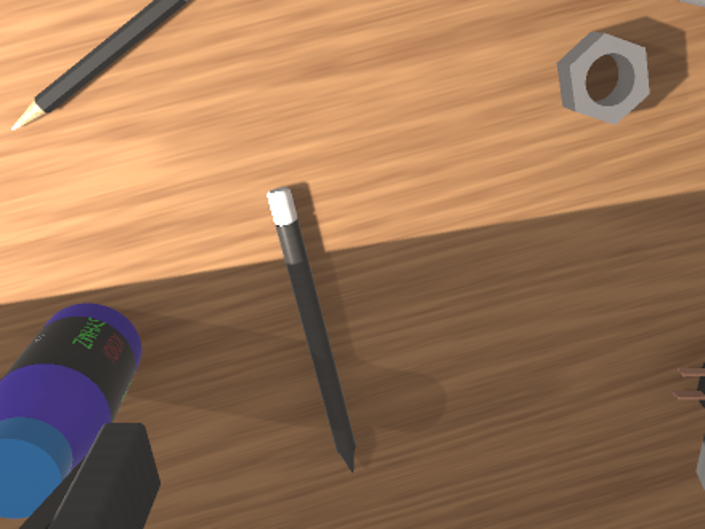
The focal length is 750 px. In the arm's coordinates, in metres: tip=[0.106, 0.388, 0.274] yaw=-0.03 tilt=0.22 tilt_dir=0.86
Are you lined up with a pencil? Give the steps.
Pencil: pixel (113, 47)
Going straight down, the gripper lands at: (342, 148)
Offset right in the image ≈ -0.083 m
Offset up in the image ≈ 0.044 m
Image right, in the arm's axes = (cos(yaw), sin(yaw)) = (cos(-0.03), sin(-0.03)) = (1.000, -0.030)
Image up, in the arm's axes = (-sin(yaw), cos(yaw)) = (0.030, 1.000)
Move = offset right * image right + offset up * image up = -0.083 * (1.000, -0.030) + 0.044 * (0.030, 1.000) = (-0.082, 0.046) m
New position = tip + move = (0.106, 0.388) + (-0.082, 0.046) = (0.024, 0.434) m
Distance to move = sqrt((-0.082)^2 + 0.046^2) = 0.094 m
Lined up (within 0.02 m)? 0.094 >= 0.02, so no
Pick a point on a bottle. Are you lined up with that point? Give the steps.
Bottle: pixel (50, 409)
Going straight down, the gripper lands at: (342, 148)
Offset right in the image ≈ -0.106 m
Offset up in the image ≈ -0.068 m
Image right, in the arm's axes = (cos(yaw), sin(yaw)) = (cos(-0.03), sin(-0.03)) = (1.000, -0.030)
Image up, in the arm's axes = (-sin(yaw), cos(yaw)) = (0.030, 1.000)
Move = offset right * image right + offset up * image up = -0.106 * (1.000, -0.030) + (-0.068) * (0.030, 1.000) = (-0.108, -0.065) m
New position = tip + move = (0.106, 0.388) + (-0.108, -0.065) = (-0.002, 0.323) m
Distance to move = sqrt((-0.108)^2 + (-0.065)^2) = 0.126 m
Lined up (within 0.02 m)? 0.126 >= 0.02, so no
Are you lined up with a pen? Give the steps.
Pen: pixel (312, 320)
Going straight down, the gripper lands at: (342, 148)
Offset right in the image ≈ -0.018 m
Offset up in the image ≈ -0.073 m
Image right, in the arm's axes = (cos(yaw), sin(yaw)) = (cos(-0.03), sin(-0.03)) = (1.000, -0.030)
Image up, in the arm's axes = (-sin(yaw), cos(yaw)) = (0.030, 1.000)
Move = offset right * image right + offset up * image up = -0.018 * (1.000, -0.030) + (-0.073) * (0.030, 1.000) = (-0.020, -0.072) m
New position = tip + move = (0.106, 0.388) + (-0.020, -0.072) = (0.086, 0.316) m
Distance to move = sqrt((-0.020)^2 + (-0.072)^2) = 0.075 m
Lined up (within 0.02 m)? 0.075 >= 0.02, so no
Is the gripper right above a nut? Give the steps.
Nut: pixel (623, 89)
Going straight down, the gripper lands at: (342, 148)
Offset right in the image ≈ 0.118 m
Offset up in the image ≈ 0.021 m
Image right, in the arm's axes = (cos(yaw), sin(yaw)) = (cos(-0.03), sin(-0.03)) = (1.000, -0.030)
Image up, in the arm's axes = (-sin(yaw), cos(yaw)) = (0.030, 1.000)
Move = offset right * image right + offset up * image up = 0.118 * (1.000, -0.030) + 0.021 * (0.030, 1.000) = (0.119, 0.017) m
New position = tip + move = (0.106, 0.388) + (0.119, 0.017) = (0.225, 0.405) m
Distance to move = sqrt(0.119^2 + 0.017^2) = 0.120 m
Lined up (within 0.02 m)? 0.120 >= 0.02, so no
